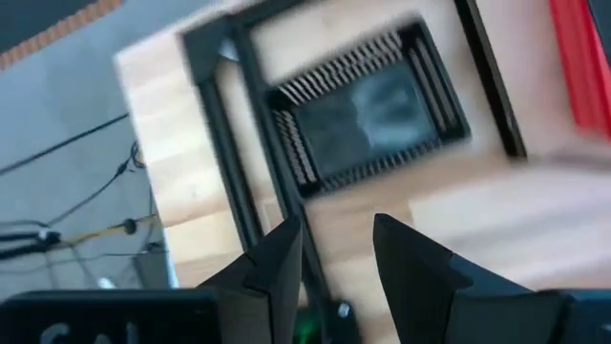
Query: Should the operator aim the camera further left or right to frame the red basket seen at (582, 53) in the middle?
Result: right
Query: Is a left pan the correct fix for the red basket seen at (582, 53) being off-centre?
Result: no
